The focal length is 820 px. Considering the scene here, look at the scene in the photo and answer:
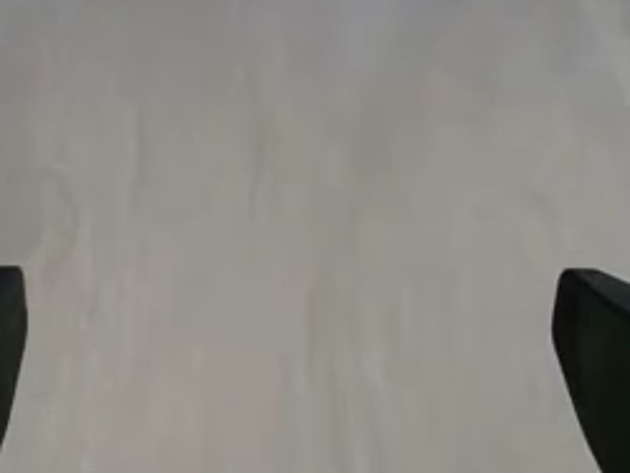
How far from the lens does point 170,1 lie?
234mm

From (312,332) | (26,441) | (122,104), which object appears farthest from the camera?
(122,104)

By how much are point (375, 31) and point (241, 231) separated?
0.252ft

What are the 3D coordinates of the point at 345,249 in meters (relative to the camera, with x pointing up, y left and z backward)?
(-0.003, -0.006, -0.205)

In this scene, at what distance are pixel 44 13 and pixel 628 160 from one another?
16.6 centimetres

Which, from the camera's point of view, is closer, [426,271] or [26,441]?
[26,441]

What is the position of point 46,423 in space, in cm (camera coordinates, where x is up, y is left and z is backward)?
(-4.1, 5.8, -17.4)

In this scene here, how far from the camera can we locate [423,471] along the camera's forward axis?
0.183 m

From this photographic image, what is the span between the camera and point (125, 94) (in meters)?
0.217

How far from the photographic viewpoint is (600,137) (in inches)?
9.11

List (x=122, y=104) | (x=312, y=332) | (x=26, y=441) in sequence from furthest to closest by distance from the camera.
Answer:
(x=122, y=104)
(x=312, y=332)
(x=26, y=441)

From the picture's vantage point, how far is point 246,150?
0.702 feet

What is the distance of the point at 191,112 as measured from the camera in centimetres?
21.7

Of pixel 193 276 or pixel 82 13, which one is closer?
pixel 193 276

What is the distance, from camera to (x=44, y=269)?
0.623 feet

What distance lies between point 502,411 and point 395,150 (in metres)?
0.070

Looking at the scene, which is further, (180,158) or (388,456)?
(180,158)

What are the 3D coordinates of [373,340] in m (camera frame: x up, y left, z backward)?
(-0.023, -0.012, -0.195)

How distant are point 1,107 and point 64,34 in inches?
1.19

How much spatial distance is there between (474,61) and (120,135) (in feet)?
0.335

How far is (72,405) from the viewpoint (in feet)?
0.580

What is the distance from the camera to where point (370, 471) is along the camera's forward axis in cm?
18.1

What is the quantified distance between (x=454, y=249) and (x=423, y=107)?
43 millimetres
